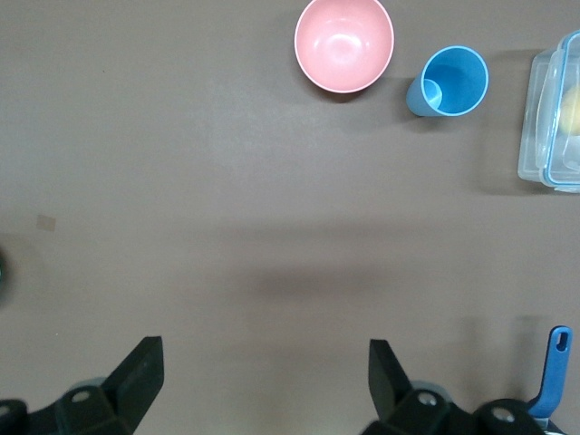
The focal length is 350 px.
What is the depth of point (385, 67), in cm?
47.4
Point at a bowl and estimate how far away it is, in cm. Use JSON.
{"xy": [343, 36], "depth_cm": 50.5}
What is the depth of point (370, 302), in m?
0.579
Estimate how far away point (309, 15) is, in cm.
47.8
